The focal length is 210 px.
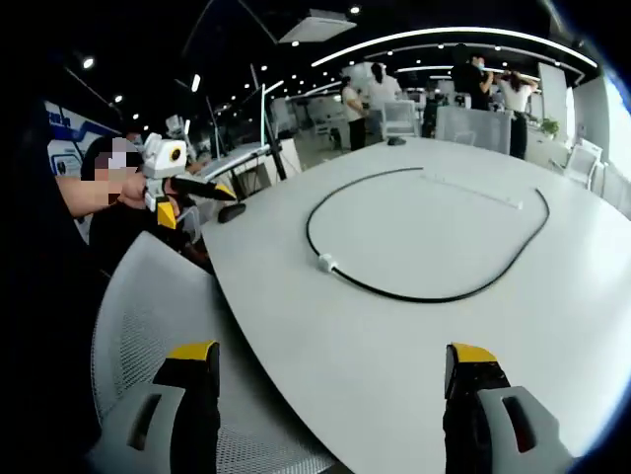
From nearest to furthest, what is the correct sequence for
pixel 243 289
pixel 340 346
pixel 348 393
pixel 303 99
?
pixel 348 393
pixel 340 346
pixel 243 289
pixel 303 99

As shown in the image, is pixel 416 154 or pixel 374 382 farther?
pixel 416 154

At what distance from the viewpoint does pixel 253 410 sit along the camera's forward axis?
163 millimetres

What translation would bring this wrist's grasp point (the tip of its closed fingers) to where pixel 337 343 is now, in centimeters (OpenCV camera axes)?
(1.1, 5.0, 9.6)

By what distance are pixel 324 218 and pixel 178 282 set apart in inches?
13.21

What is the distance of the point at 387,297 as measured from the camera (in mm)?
253

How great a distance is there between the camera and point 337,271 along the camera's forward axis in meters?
0.309

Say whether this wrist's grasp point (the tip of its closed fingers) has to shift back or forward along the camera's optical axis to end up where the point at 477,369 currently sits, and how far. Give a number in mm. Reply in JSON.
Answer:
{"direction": "back", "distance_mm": 73}

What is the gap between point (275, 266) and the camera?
36.8cm

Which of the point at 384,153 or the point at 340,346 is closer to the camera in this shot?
the point at 340,346

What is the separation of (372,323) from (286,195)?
1.698ft

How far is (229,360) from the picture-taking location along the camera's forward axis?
0.766ft

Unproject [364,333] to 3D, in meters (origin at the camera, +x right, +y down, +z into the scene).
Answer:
(0.045, 0.100, 0.222)

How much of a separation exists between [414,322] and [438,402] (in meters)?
0.100

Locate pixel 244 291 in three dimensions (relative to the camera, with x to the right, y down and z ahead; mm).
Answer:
(-139, 79, 333)

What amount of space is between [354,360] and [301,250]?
0.232 meters

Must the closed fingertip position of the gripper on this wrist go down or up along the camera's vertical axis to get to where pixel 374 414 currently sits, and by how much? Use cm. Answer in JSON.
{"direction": "down", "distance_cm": 9.6}

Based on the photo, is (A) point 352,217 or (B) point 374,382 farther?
(A) point 352,217

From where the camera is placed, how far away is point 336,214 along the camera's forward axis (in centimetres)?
45.6

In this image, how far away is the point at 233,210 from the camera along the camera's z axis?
0.609 metres

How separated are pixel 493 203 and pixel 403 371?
0.394m

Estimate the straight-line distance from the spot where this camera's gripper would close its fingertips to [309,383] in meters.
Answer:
0.108

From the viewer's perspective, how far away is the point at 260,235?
1.560 feet

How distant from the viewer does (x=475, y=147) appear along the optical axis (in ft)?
2.150

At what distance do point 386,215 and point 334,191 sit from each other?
0.695ft

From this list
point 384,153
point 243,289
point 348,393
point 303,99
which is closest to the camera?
point 348,393

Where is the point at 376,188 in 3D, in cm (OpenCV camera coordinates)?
(13.3, -14.9, 51.8)
